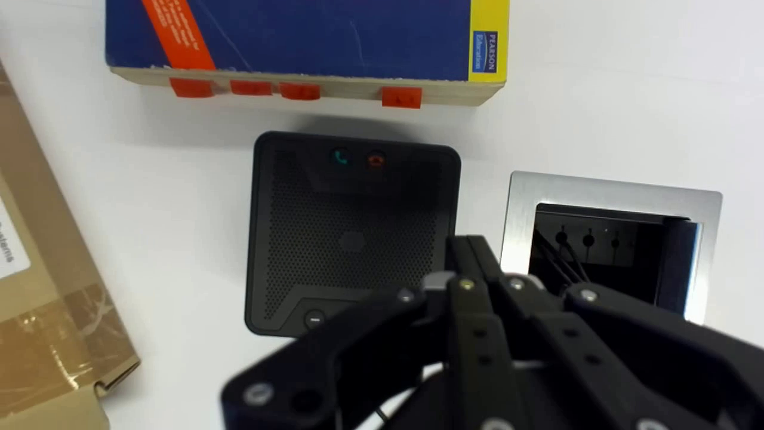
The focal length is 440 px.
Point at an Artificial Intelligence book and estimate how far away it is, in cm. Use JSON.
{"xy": [333, 36], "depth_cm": 26.8}
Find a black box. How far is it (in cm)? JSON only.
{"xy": [351, 233], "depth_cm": 25.3}
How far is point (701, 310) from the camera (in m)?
0.336
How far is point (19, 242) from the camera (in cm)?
26.6
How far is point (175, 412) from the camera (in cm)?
33.0
